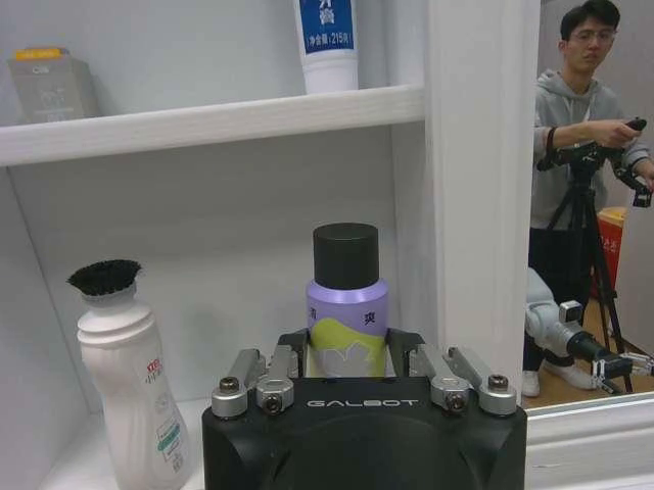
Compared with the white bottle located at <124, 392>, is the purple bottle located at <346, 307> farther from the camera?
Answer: no
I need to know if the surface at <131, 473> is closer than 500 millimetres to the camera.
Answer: yes
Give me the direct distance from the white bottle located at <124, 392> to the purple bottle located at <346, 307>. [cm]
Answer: 13.8 centimetres
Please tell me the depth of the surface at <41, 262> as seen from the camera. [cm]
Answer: 29.4 centimetres
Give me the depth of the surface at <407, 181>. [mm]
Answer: 250 millimetres
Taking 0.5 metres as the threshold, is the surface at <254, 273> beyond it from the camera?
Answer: no
